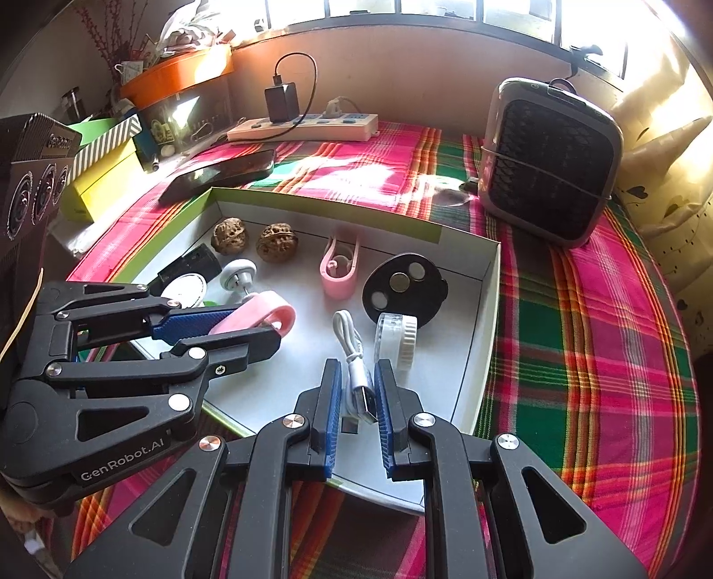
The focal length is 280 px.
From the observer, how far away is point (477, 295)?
0.534ft

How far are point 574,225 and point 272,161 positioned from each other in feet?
1.052

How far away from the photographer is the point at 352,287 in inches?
6.52

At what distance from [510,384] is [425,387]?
5.1 cm

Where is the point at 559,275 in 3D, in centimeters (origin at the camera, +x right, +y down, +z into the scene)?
(16.6, -1.9, 17.6)

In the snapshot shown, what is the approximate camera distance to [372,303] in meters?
0.149

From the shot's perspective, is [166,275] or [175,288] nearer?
[175,288]

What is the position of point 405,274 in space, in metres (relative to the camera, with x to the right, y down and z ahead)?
(0.027, -0.013, 0.147)

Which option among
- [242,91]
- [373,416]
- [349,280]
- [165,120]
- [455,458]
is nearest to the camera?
[455,458]

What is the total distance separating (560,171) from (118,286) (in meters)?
0.302

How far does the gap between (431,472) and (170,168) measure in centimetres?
57.7

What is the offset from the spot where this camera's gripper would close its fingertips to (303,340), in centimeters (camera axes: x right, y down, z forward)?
(-3.0, -1.3, 2.3)

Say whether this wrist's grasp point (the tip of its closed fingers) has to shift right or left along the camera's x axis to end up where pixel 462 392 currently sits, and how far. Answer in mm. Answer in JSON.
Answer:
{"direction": "right", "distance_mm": 53}

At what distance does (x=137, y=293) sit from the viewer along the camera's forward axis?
11.3 centimetres

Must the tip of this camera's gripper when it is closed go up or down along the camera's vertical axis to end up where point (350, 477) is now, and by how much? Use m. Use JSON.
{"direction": "down", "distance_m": 0.045}

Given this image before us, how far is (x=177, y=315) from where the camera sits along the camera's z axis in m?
0.112

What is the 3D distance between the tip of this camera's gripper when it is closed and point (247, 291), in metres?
0.091

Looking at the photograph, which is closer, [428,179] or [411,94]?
[428,179]

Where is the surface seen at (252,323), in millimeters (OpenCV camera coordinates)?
(-50, 12, 127)

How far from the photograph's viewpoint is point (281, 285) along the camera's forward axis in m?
0.178

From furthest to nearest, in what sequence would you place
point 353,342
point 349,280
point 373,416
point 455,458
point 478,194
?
1. point 478,194
2. point 349,280
3. point 353,342
4. point 373,416
5. point 455,458

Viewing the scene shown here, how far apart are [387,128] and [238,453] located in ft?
1.501

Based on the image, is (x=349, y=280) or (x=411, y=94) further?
(x=411, y=94)

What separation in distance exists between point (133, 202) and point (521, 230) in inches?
20.08

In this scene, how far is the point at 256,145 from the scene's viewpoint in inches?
14.72

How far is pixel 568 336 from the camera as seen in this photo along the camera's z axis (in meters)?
0.144

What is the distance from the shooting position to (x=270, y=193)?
192 millimetres
